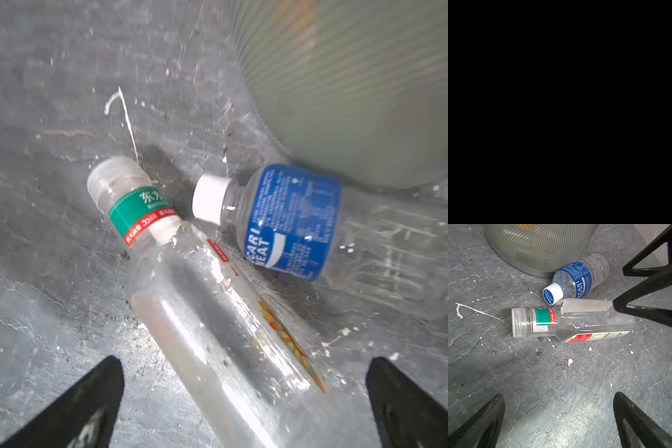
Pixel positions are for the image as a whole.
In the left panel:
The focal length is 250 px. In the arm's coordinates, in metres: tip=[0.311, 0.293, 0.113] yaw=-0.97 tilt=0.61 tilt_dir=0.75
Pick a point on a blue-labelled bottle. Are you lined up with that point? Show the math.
Blue-labelled bottle: at (292, 221)
Where the gripper would land if lowered vertically: (252, 334)
Error right in the picture ≈ 0.022 m
Error up in the picture ≈ 0.057 m
Picture right, in the arm's axes = (cos(yaw), sin(yaw)) = (cos(-0.97), sin(-0.97)) = (0.565, -0.825)
Picture up, in the arm's axes = (-sin(yaw), cos(yaw)) = (0.825, 0.565)
Move = error right × picture right + error up × picture up = 0.022 × (0.565, -0.825) + 0.057 × (0.825, 0.565) = (0.059, 0.014) m
New position = tip + move = (0.311, 0.293) + (0.059, 0.014) = (0.370, 0.307) m
Length of the move = √(0.059² + 0.014²) = 0.061 m
Lined up (within 0.02 m)? 0.061 ≥ 0.02, so no
